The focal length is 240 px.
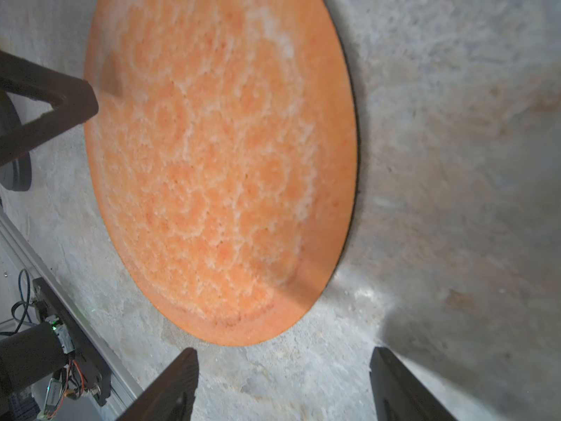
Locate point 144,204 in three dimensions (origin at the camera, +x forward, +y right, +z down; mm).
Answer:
(170, -96, -4)

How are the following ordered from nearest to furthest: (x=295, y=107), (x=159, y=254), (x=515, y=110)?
(x=515, y=110) < (x=295, y=107) < (x=159, y=254)

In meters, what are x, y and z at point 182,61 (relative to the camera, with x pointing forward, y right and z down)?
(0.124, -0.050, -0.071)

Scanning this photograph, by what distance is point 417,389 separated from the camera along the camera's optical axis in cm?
6.7

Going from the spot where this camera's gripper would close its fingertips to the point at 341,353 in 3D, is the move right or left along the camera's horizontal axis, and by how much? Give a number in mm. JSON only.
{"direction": "right", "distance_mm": 27}

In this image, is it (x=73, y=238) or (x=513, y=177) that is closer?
(x=513, y=177)

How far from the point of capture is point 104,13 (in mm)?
153

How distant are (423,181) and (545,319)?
0.179 feet

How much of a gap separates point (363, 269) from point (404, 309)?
0.021 m

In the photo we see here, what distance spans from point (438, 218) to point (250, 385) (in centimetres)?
15.0

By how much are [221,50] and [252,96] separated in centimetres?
2.5

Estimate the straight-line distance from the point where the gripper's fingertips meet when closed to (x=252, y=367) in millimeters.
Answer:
74

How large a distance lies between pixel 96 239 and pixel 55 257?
0.495ft

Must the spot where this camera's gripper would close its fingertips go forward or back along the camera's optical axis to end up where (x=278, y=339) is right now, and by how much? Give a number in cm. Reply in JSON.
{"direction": "forward", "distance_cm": 4.1}

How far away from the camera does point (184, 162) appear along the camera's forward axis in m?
0.138

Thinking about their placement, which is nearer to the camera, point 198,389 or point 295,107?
point 295,107

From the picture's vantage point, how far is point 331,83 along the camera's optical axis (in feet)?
0.298

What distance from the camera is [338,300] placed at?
110mm

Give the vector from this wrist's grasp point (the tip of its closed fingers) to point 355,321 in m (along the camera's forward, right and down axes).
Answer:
(0.014, 0.032, -0.005)

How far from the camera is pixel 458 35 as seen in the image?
73mm

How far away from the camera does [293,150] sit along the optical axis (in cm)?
10.2

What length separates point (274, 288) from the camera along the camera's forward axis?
12.3 cm

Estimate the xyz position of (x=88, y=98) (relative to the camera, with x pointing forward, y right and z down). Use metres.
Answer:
(0.147, -0.115, -0.063)

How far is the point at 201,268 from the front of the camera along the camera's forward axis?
15.1cm

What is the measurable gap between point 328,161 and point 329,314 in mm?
68

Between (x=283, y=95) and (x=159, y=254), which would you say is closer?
(x=283, y=95)

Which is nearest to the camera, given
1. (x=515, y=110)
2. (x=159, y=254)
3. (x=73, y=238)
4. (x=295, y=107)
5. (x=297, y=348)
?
(x=515, y=110)
